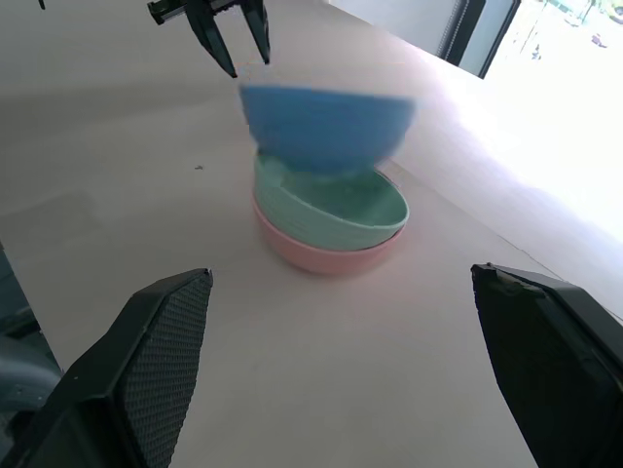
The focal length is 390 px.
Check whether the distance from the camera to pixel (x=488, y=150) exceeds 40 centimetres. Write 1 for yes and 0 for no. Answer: 1
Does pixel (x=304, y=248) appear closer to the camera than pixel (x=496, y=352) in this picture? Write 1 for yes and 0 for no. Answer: 0
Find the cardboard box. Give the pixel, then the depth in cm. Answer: I can't tell, because I don't see any cardboard box.
